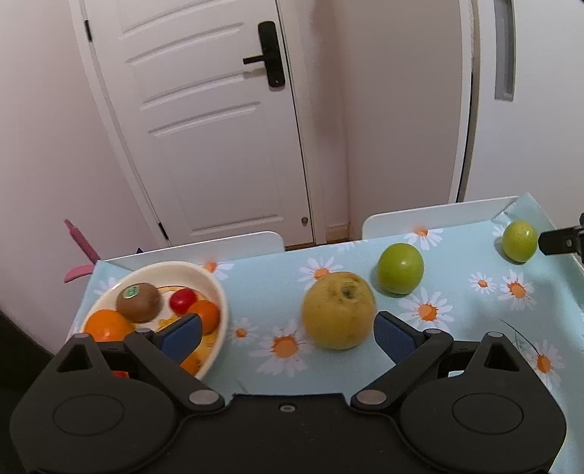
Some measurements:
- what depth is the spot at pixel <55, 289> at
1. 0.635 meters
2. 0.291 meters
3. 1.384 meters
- 1
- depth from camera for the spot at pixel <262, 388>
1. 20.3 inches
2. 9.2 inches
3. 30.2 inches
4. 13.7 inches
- 2
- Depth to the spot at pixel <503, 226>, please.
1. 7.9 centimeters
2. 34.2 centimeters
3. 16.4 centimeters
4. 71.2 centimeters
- 2
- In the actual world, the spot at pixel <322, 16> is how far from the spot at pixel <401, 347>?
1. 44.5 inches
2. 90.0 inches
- 1
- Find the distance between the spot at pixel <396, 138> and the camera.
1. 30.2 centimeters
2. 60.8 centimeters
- 2
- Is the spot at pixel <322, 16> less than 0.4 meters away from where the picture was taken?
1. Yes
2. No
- 2
